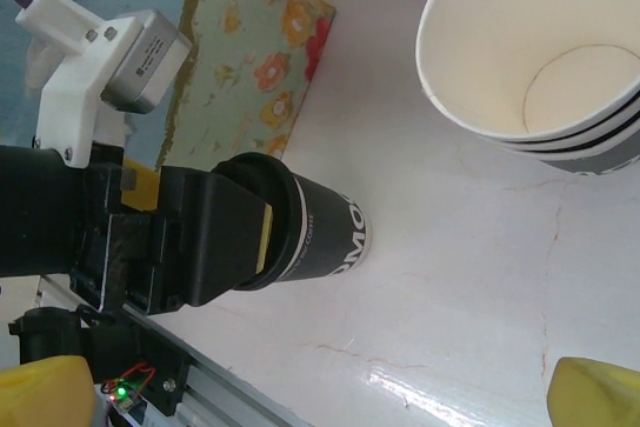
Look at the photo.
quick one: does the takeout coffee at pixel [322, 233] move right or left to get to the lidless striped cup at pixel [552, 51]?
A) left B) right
B)
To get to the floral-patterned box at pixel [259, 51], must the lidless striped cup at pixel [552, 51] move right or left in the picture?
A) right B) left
B)
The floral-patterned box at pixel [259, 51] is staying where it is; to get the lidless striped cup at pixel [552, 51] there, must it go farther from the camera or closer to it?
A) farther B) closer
A)
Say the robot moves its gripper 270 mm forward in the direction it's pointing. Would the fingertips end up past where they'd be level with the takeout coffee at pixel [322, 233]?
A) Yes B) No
A)
